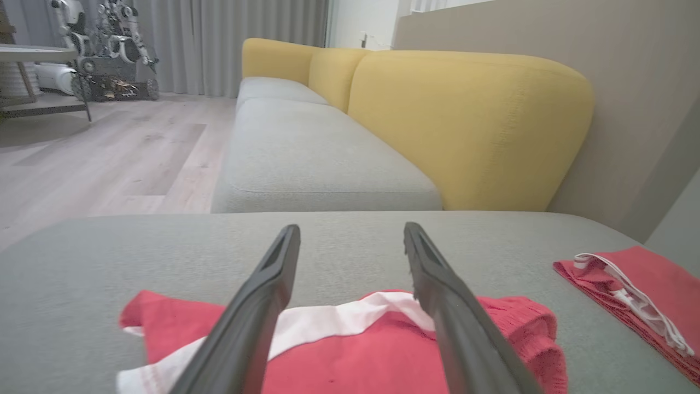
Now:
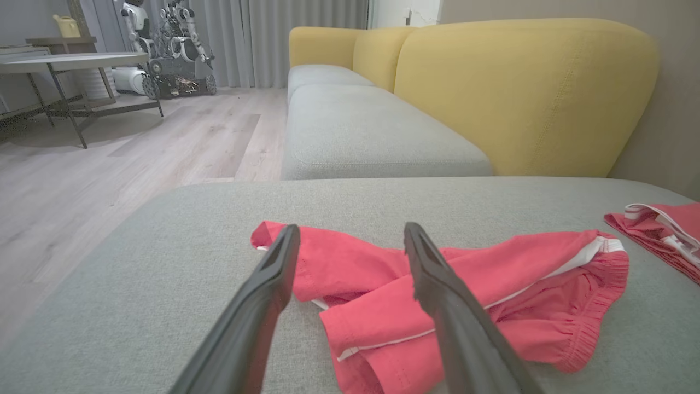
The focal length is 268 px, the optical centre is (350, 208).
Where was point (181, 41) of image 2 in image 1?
[121, 41]
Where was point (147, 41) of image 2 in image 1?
[81, 37]
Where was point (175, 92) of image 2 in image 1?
[109, 94]
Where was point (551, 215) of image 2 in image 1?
[501, 263]
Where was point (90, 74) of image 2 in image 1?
[6, 68]
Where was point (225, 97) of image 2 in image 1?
[168, 104]
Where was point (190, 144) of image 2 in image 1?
[118, 154]
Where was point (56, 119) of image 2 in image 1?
out of view
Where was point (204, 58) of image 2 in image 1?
[147, 60]
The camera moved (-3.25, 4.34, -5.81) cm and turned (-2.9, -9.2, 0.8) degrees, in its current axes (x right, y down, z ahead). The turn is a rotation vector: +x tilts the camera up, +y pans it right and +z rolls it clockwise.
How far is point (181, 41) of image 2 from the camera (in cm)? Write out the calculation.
Match in image 1: (121, 41)
Lens distortion: too large to triangulate
Depth ≈ 263.9 cm
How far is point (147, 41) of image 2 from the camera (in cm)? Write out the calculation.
Match in image 1: (81, 37)
Lens distortion: too large to triangulate
Depth ≈ 269.6 cm
